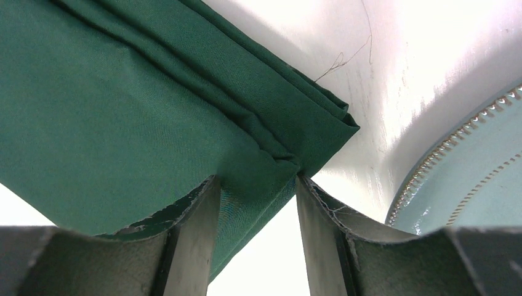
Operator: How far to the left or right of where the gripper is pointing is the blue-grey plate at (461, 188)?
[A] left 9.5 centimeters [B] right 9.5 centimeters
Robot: [B]
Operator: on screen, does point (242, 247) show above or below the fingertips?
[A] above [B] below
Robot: [B]
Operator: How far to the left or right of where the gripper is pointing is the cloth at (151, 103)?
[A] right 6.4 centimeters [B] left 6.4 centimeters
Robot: [B]
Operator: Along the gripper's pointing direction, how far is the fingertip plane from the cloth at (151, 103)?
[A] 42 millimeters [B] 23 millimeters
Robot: [A]
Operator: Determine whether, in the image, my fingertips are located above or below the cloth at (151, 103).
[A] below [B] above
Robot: [A]
